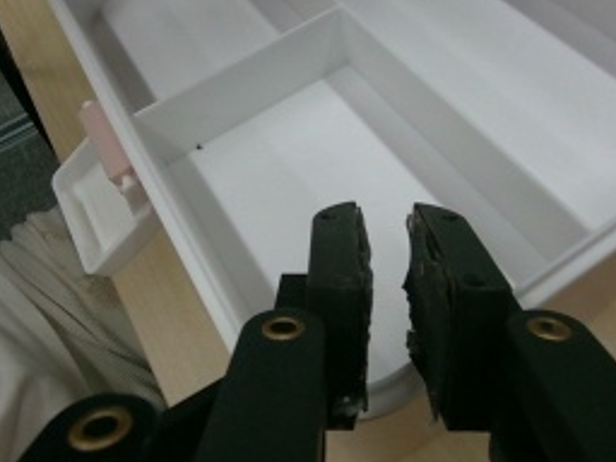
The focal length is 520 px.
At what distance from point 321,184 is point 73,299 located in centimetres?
26.9

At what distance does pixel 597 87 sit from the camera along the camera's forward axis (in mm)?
156

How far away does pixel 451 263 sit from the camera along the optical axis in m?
0.080

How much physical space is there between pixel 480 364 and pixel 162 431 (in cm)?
4.4

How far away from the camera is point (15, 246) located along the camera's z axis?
405 millimetres

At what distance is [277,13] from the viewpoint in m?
0.204

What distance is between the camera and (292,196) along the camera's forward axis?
15.8cm

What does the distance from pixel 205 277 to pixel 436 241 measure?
56 millimetres

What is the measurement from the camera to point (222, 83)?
0.531ft

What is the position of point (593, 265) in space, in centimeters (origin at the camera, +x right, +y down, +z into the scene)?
(5.9, 0.7, 10.4)

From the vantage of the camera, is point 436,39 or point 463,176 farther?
point 436,39

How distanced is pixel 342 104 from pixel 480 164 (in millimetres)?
51

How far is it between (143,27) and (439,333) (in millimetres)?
186

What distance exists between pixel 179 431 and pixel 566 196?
119 millimetres

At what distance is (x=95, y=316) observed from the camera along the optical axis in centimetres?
36.4

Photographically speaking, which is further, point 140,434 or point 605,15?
point 605,15

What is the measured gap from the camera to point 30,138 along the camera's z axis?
1227mm

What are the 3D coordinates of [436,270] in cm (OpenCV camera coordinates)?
(2.1, 0.6, 8.3)

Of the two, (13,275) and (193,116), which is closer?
(193,116)

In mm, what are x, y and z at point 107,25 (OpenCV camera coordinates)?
(-83, -85, 217)

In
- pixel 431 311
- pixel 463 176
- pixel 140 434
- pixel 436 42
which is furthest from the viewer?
pixel 436 42

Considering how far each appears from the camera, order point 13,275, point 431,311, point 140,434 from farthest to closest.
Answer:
point 13,275
point 431,311
point 140,434

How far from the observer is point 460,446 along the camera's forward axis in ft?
0.689
